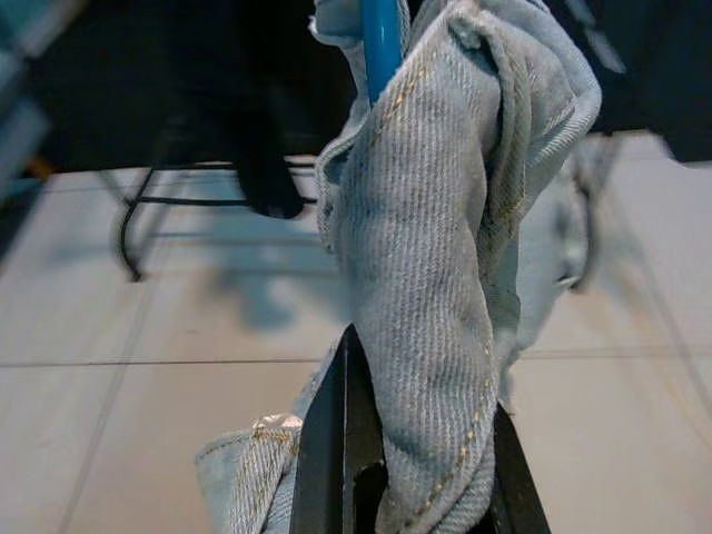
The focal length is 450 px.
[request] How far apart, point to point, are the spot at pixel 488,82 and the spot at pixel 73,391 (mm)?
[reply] 1026mm
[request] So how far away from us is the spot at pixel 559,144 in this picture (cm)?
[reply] 10.3cm
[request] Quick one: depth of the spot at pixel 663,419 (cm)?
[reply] 76.0cm
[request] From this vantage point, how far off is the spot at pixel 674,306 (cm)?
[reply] 87.5cm
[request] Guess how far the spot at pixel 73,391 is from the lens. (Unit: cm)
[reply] 87.8cm
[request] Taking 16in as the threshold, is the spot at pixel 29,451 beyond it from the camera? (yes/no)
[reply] Yes
